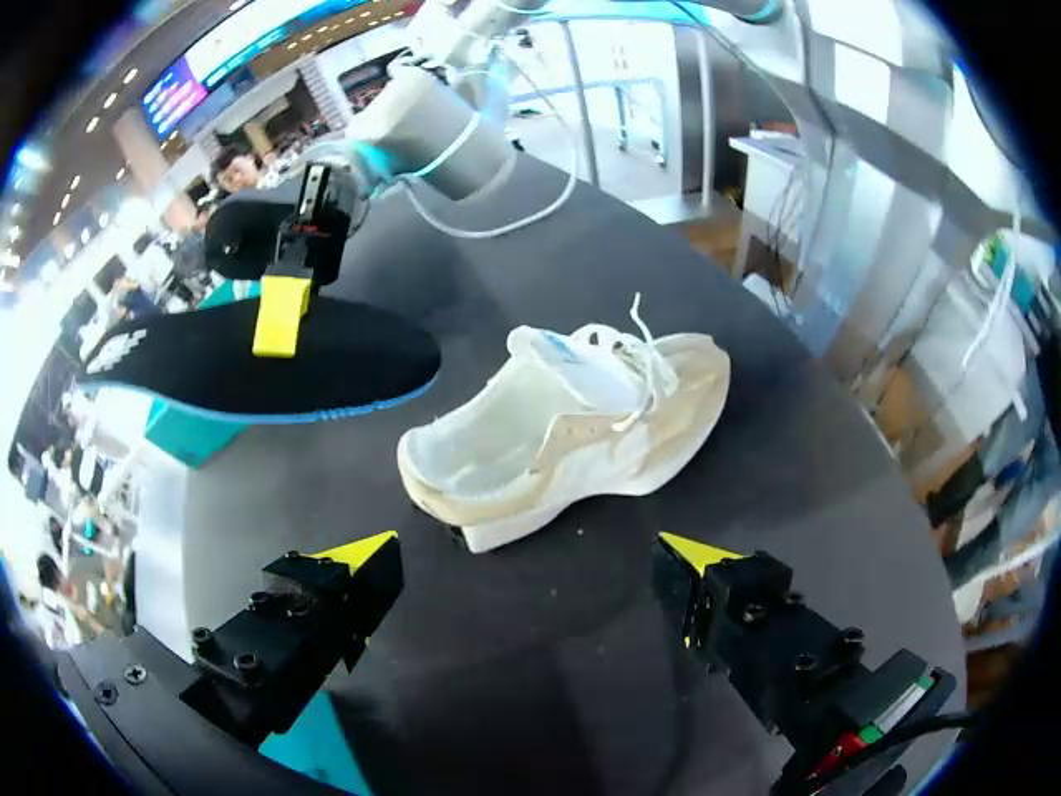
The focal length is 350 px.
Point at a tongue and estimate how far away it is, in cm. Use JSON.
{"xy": [594, 377], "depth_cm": 19.9}
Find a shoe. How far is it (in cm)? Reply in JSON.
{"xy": [599, 410], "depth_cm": 21.5}
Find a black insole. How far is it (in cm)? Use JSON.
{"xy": [362, 357], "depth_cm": 15.1}
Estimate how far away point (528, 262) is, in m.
0.480
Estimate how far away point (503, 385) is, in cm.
25.3
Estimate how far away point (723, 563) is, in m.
0.074
